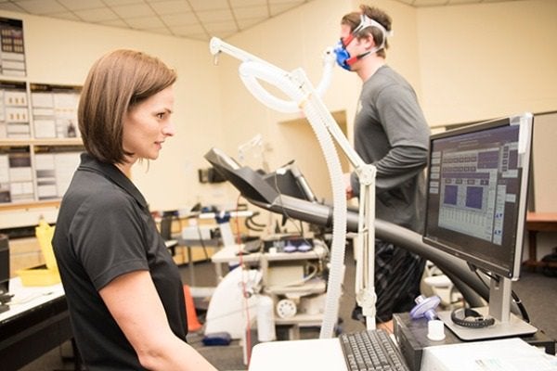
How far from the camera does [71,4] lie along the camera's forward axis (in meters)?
4.67

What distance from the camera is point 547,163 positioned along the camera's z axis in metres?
4.32

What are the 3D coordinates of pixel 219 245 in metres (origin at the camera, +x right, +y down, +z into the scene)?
(-0.53, 0.54, 3.74)

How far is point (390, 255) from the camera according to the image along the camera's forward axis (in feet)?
5.23

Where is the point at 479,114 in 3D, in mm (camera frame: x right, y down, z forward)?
(2522, -891, 5219)

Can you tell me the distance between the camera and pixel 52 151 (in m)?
4.93

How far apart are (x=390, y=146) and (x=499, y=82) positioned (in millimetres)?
4444

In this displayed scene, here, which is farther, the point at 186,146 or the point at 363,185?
the point at 186,146

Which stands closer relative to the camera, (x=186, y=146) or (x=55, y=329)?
(x=55, y=329)

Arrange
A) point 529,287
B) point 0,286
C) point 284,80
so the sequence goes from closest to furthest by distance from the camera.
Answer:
point 284,80, point 0,286, point 529,287

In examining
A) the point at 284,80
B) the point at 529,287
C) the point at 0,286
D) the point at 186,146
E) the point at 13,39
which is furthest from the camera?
the point at 186,146

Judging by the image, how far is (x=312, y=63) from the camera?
5.05 metres

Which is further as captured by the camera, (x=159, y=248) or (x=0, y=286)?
(x=0, y=286)

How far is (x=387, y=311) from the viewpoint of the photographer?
1584mm

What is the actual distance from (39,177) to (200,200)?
2.04 meters

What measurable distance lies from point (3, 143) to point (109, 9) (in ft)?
6.34

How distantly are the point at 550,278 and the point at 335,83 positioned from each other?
2.99m

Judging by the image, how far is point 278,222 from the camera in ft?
11.2

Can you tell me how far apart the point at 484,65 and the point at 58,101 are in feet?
17.1

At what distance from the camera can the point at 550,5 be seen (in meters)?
5.09

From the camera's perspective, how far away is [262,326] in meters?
2.51

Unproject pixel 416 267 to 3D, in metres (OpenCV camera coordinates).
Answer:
(0.53, 0.32, 1.60)

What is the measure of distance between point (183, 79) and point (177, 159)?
3.76 ft
